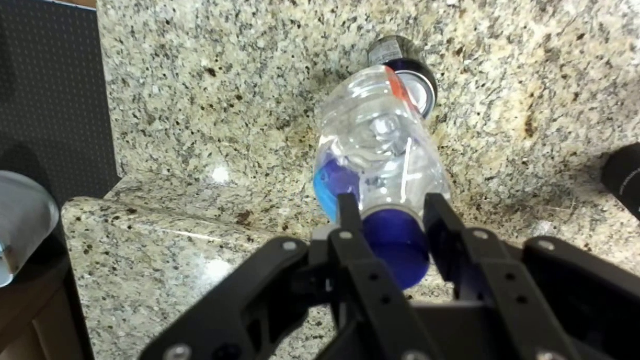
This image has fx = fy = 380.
- Please verify whether the lens is less than 300 centimeters from the spot at pixel (10,205). Answer yes or no.
- Yes
- nearer the camera? the spot at pixel (88,52) or the spot at pixel (236,101)
- The spot at pixel (236,101), by the look of it.
- Give me the range from the camera to the spot at pixel (498,182).
- Close to 49.2 centimeters.
- Estimate the distance that separates the spot at pixel (10,205) and the spot at pixel (343,71).
- approx 163.7 centimeters
- Where along the depth axis is the spot at pixel (343,71), counting from the camera?
- 43.6 centimeters.
- For this image, determine the depth of the spot at pixel (238,323).
- Depth: 8.8 centimeters.
- Give me the range from the camera to the spot at pixel (29,317).
- Depth: 164.8 centimeters.
